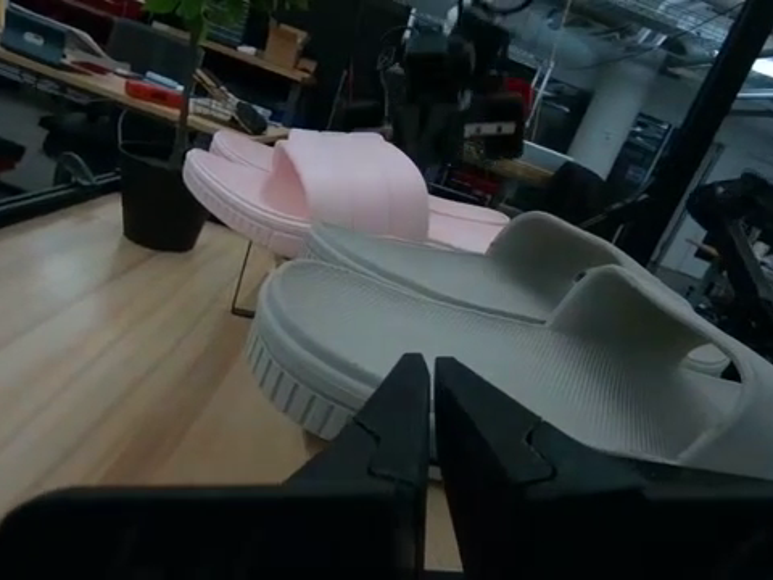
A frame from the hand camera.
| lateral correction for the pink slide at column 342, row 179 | left |
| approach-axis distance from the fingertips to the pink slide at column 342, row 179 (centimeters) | 21 |
